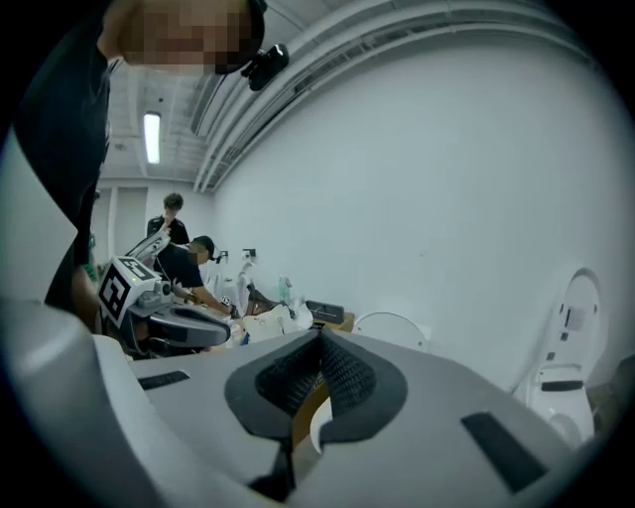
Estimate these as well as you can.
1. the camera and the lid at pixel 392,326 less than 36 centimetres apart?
no
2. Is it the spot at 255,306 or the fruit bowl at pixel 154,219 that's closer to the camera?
not in this picture
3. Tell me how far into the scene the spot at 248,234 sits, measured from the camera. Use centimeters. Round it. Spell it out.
one hundred eighty-four centimetres
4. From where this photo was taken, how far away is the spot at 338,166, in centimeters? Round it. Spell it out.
ninety-two centimetres
